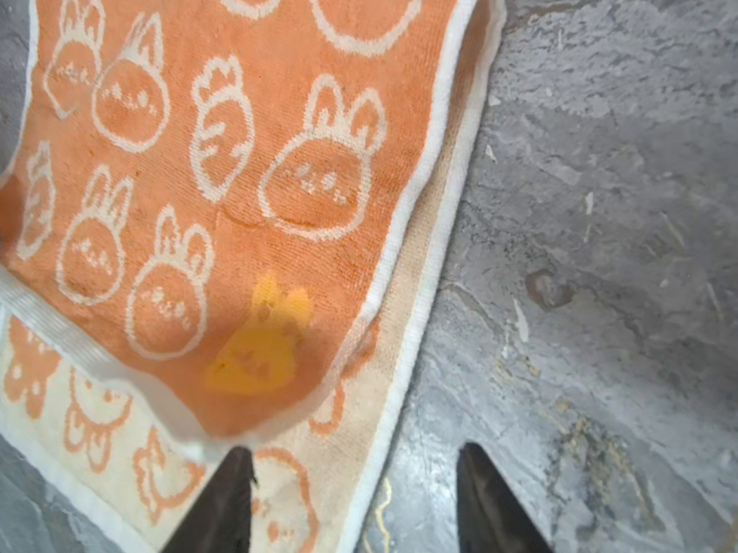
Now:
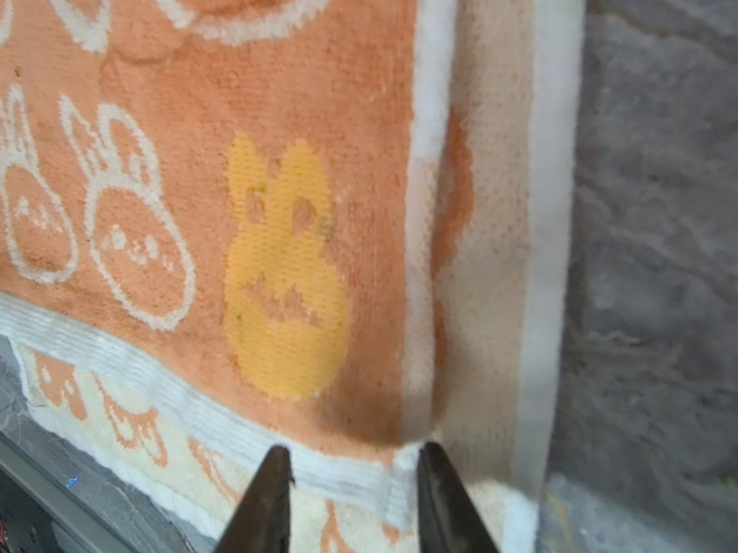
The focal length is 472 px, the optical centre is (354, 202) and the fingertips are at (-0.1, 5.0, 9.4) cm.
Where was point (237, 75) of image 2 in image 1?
[282, 245]
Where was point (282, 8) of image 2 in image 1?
[317, 230]
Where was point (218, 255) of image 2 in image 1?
[227, 329]
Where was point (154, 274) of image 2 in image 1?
[171, 325]
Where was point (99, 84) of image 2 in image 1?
[202, 215]
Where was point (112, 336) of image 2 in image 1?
[107, 351]
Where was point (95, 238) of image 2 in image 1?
[138, 289]
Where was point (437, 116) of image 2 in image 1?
[374, 305]
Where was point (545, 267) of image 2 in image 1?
[397, 387]
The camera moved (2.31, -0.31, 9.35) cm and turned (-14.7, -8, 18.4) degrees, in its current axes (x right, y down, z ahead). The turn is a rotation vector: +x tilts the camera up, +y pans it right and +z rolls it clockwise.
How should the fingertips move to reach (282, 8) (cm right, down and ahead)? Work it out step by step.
Match in image 1: (317, 230)
Lens distortion: small, but non-square pixels can throw off triangulation
Estimated depth: about 8.2 cm
Right of the camera: about -1.3 cm
Down from the camera: about -3.2 cm
From the fingertips = (right, down, depth) - fingertips = (-1.3, -3.2, 8.2) - (-0.1, 5.0, 9.4) = (-1.2, -8.2, -1.2) cm
If I closed now, would that point be between the fingertips? no
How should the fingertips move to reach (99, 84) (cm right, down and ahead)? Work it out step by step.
Match in image 1: (202, 215)
Lens distortion: small
Corrected for the turn = (202, 215) rotated by (14.7, 8, -18.4) degrees = (262, 132)
Parallax in x = 262 - 99 = 163 px
Pixels from centre = 262 - 354 = -92 px
Depth = (focal length * move right - pixels from centre * move ahead) / parallax = (472 * 2.31 - (-92) * 9.35) / 163 = (1090.32 - (-860.2)) / 163 = 1950.52 / 163 = 12.0 cm
Right of the camera: about -6.5 cm
Down from the camera: about -2.8 cm
From the fingertips = (right, down, depth) - fingertips = (-6.5, -2.8, 12.0) - (-0.1, 5.0, 9.4) = (-6.4, -7.8, 2.6) cm
If I closed now, would that point be between the fingertips? no
